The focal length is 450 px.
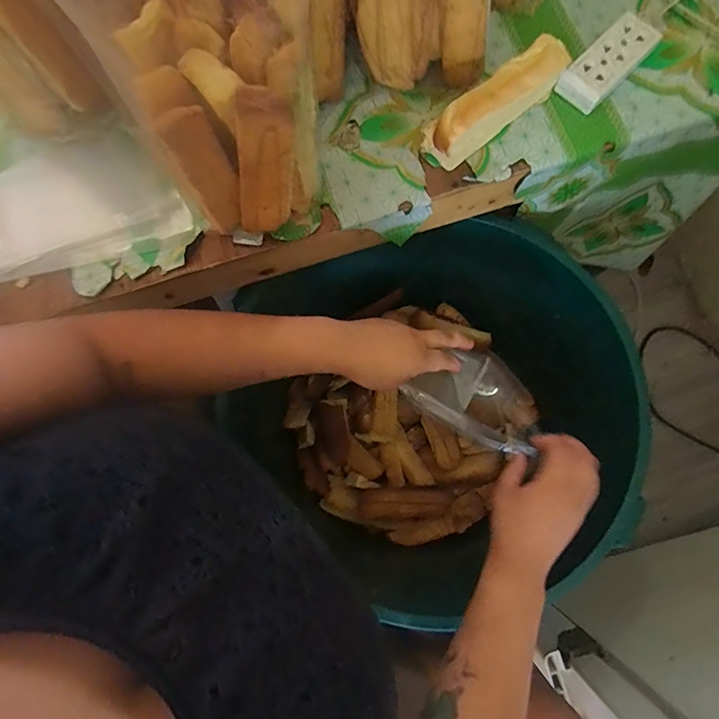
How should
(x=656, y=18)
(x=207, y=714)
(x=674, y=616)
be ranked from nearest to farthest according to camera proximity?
(x=207, y=714), (x=656, y=18), (x=674, y=616)

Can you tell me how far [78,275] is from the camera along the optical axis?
41.4 cm

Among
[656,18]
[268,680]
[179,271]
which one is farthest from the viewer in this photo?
[656,18]

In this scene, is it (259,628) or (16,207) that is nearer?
(259,628)

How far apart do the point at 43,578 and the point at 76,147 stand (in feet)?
1.45

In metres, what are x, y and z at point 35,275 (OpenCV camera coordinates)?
(-0.297, -0.077, 0.415)

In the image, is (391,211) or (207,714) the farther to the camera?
(391,211)

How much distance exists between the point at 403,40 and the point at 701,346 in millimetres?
997

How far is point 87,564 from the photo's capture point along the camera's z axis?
6.79 inches

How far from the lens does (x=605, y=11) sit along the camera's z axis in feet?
1.55

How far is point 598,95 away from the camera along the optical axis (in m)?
0.42

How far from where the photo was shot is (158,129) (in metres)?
0.30

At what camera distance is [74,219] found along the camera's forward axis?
424 mm

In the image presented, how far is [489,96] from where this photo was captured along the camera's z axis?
40.4 centimetres

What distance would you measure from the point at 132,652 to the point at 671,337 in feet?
3.84

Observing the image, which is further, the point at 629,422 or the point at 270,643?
the point at 629,422

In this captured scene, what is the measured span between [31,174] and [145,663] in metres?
0.47

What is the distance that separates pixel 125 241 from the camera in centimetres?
42.0

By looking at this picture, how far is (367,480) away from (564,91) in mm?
534

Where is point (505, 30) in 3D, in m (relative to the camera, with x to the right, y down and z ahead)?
(0.153, -0.345, 0.475)

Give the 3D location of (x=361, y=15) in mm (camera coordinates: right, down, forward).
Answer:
(2, -280, 368)

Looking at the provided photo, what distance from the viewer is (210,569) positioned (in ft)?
0.66

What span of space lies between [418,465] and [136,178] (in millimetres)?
540
